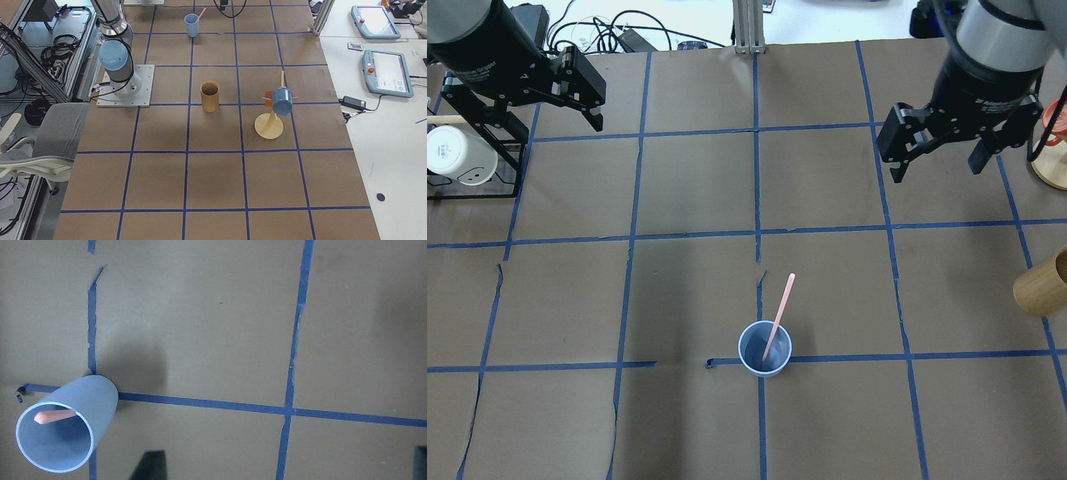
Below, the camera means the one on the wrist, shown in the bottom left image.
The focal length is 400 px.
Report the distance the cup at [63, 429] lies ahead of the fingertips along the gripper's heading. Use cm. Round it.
29

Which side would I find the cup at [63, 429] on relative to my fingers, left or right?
left

